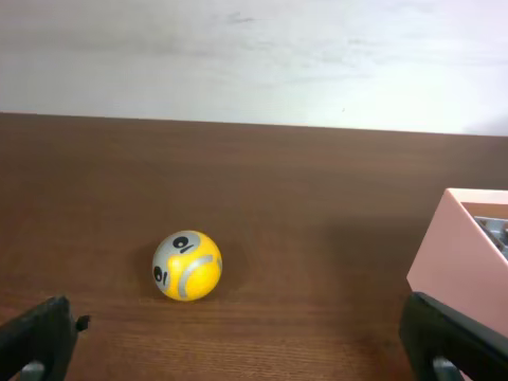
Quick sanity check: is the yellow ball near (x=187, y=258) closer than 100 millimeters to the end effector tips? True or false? false
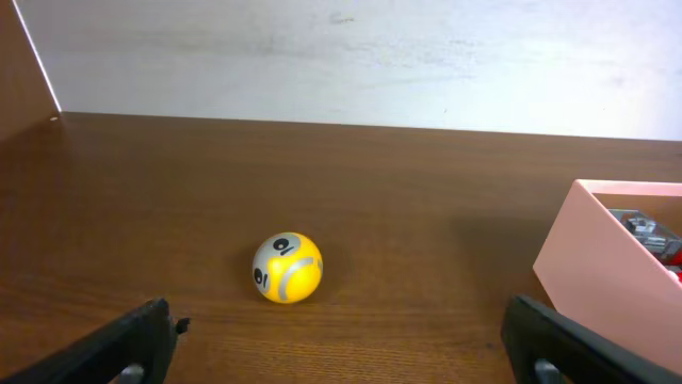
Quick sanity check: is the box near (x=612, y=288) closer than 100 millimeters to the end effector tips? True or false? false
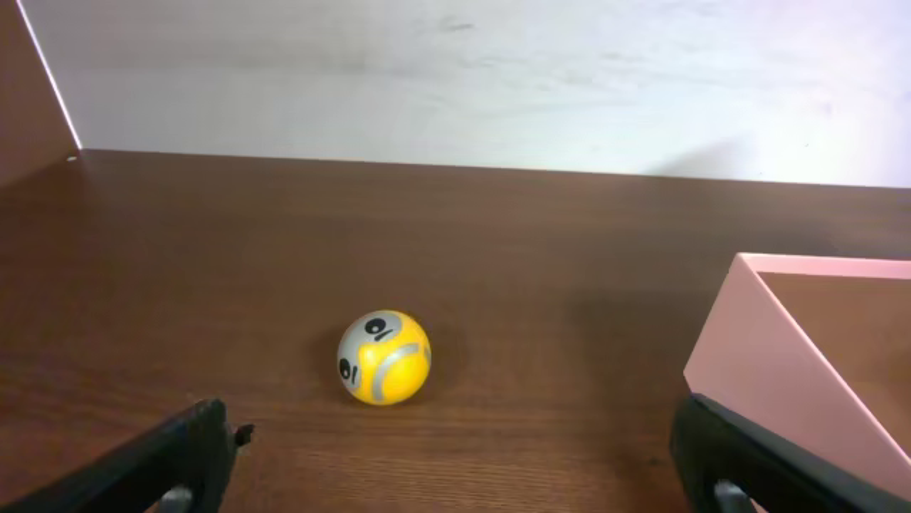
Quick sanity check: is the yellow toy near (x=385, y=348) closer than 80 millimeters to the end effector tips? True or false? false
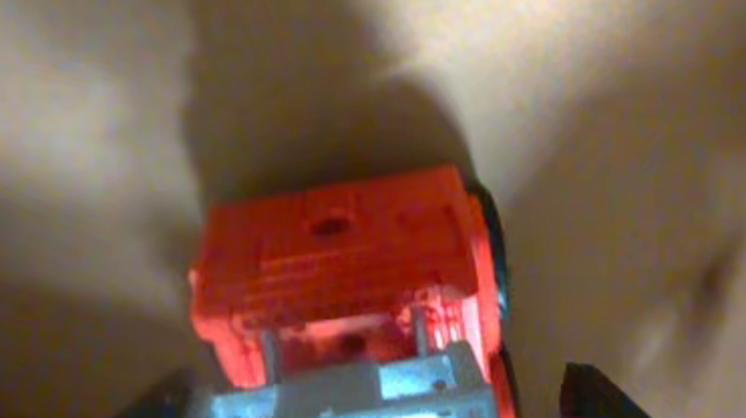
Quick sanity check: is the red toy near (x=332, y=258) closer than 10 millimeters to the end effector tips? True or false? false
